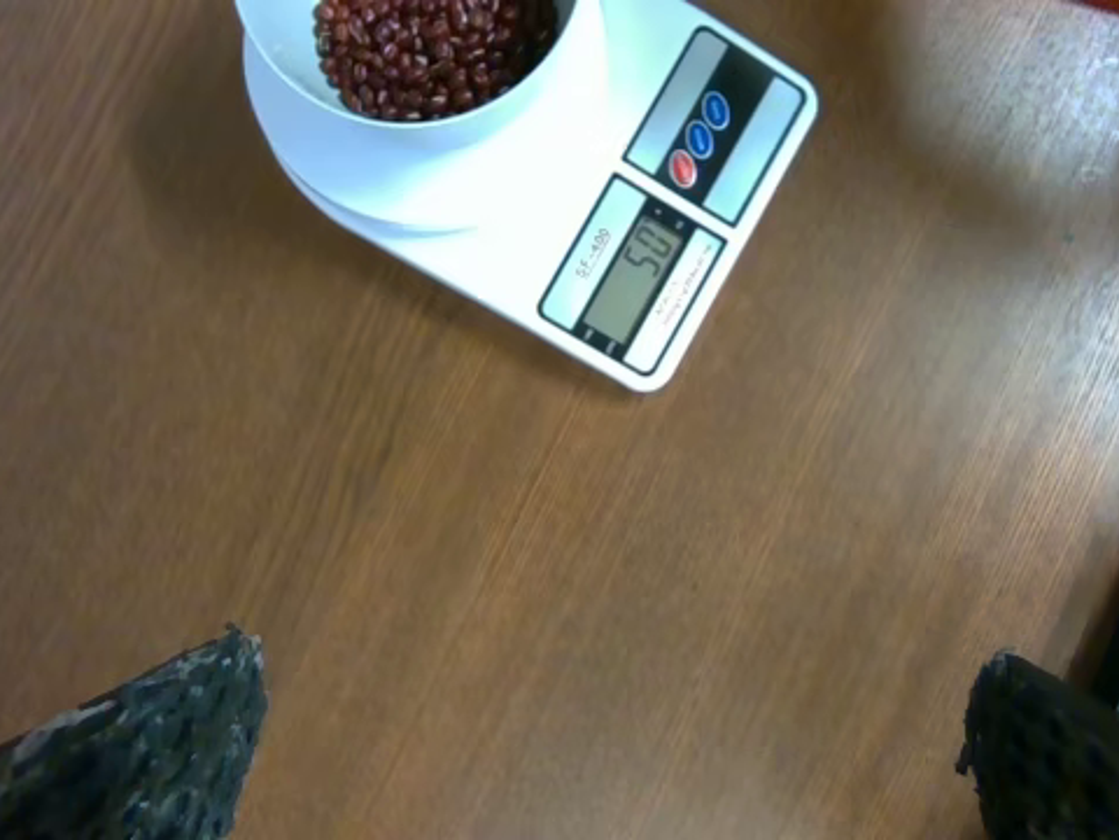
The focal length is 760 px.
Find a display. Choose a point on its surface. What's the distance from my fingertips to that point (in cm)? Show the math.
Where the fingertips would meet: at (620, 689), depth ≈ 9.5 cm
Display: at (644, 257), depth ≈ 31.7 cm
Ahead = object depth - fingertip depth = 31.7 - 9.5 = 22.2 cm
Right of the fingertips ≈ 0.8 cm
Down from the fingertips ≈ -10.2 cm
Total distance = sqrt(ahead^2 + right^2 + down^2) = sqrt(22.2^2 + 0.8^2 + (-10.2)^2) = 24.4 cm
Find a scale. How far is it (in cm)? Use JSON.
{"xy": [583, 220], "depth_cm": 31.3}
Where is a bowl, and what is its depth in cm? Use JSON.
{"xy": [292, 57], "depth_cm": 27.0}
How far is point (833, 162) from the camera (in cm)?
33.9
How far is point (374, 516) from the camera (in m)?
0.327
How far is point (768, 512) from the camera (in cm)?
33.1
